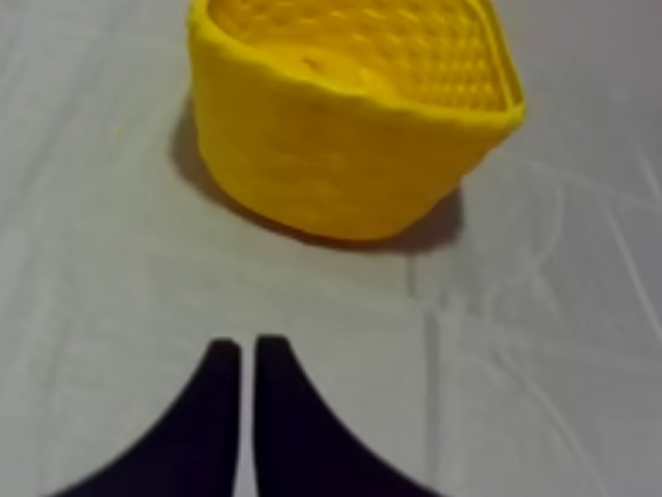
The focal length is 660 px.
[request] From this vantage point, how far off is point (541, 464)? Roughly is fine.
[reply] 31 centimetres.
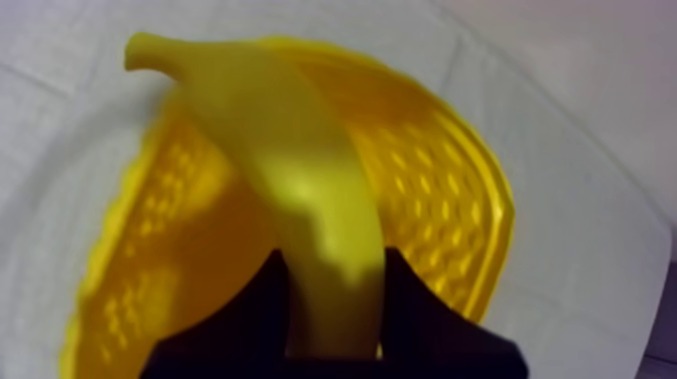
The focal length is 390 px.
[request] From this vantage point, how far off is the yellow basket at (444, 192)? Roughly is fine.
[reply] 23 centimetres.
